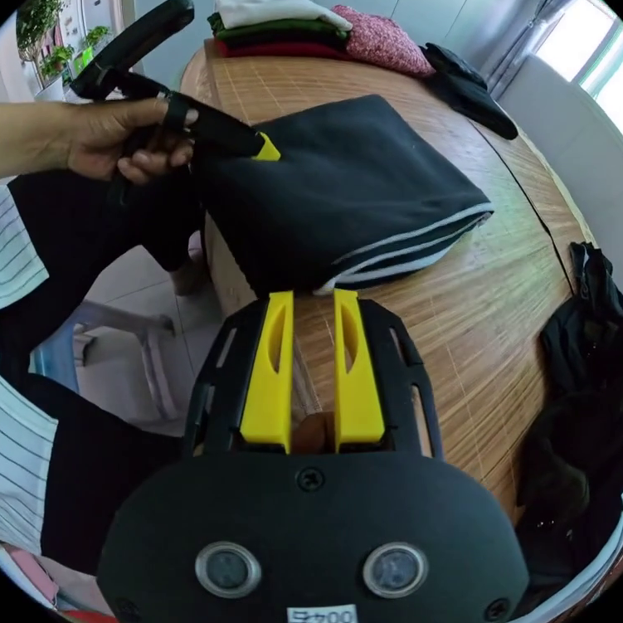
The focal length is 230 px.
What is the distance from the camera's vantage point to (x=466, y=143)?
553 millimetres

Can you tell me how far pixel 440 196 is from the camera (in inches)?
13.27

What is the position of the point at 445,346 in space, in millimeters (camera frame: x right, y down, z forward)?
(220, 58, 343)

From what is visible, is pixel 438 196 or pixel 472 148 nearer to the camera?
pixel 438 196

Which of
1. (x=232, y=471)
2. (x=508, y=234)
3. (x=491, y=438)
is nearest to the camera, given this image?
(x=232, y=471)

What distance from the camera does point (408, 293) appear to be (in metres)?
0.36

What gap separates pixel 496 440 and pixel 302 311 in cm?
43.2

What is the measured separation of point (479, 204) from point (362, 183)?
0.24m

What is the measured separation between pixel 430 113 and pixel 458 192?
522mm

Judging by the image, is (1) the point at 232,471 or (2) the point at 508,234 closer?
(1) the point at 232,471

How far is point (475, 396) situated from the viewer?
1.074ft

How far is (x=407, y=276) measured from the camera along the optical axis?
1.178ft

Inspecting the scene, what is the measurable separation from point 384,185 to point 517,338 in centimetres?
41.9

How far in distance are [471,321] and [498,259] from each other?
21.3 cm

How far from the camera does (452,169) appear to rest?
375 millimetres

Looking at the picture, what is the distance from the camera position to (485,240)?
1.442 feet

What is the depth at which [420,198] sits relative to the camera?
32.7cm

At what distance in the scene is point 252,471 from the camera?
0.05m

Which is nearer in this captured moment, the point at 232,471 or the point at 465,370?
the point at 232,471

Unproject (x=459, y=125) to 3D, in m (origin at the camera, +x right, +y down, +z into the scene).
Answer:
(0.554, -0.682, 0.583)

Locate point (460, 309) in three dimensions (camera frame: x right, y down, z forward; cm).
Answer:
(26.9, -0.3, 36.8)

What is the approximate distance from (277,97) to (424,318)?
618 millimetres

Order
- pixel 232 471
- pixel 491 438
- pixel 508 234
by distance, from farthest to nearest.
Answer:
pixel 508 234 → pixel 491 438 → pixel 232 471
